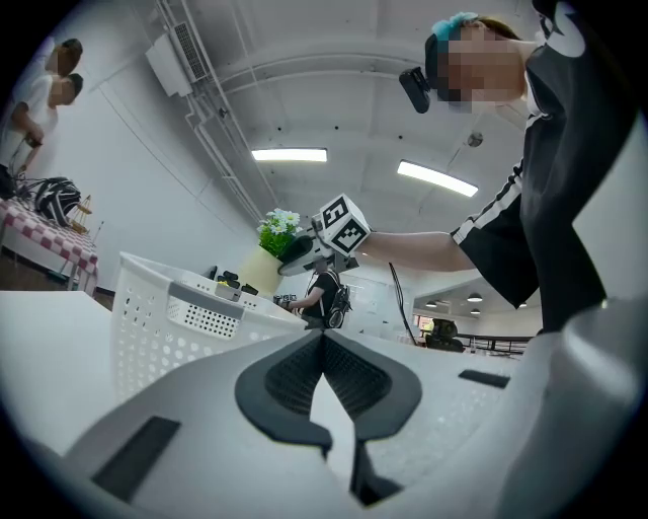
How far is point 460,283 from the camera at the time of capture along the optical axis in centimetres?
283.7

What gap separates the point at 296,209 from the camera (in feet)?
15.514

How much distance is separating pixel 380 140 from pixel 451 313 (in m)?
7.306

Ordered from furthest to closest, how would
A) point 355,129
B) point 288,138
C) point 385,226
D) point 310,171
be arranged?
point 385,226
point 310,171
point 288,138
point 355,129

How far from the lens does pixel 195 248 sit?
2578 mm

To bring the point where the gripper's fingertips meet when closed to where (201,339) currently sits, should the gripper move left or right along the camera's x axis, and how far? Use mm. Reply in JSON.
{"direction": "left", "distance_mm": 138}

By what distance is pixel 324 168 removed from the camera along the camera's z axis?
9.817 ft

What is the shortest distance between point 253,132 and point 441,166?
3575 mm

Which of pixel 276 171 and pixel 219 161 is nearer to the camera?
pixel 219 161

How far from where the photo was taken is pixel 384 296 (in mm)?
4974

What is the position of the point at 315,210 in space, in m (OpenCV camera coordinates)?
(-0.236, -1.409, 4.552)

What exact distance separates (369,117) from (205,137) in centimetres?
248.8

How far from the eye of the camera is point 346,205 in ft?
0.842

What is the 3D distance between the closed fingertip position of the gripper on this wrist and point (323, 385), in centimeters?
45.4

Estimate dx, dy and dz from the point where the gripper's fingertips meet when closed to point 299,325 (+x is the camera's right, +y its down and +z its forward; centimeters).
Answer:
(-3.8, 3.5, 7.2)

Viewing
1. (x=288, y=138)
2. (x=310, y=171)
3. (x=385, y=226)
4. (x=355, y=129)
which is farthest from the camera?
(x=385, y=226)

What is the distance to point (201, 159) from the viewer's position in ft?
6.949

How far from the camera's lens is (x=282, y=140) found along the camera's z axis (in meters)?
2.490

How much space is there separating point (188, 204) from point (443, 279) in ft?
20.115

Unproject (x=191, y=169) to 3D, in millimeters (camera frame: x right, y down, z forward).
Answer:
(-2342, -1547, 2004)

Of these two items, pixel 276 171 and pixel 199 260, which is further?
pixel 276 171

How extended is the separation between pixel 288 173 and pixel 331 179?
1.064 m

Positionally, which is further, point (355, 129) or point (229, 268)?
point (229, 268)

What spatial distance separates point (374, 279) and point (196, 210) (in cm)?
537.3

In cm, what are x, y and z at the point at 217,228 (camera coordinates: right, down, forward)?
(-239.9, -62.8, 303.1)

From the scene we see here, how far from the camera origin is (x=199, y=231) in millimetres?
2591

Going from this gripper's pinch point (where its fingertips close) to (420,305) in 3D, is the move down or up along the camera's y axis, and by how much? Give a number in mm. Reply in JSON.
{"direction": "down", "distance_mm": 2130}
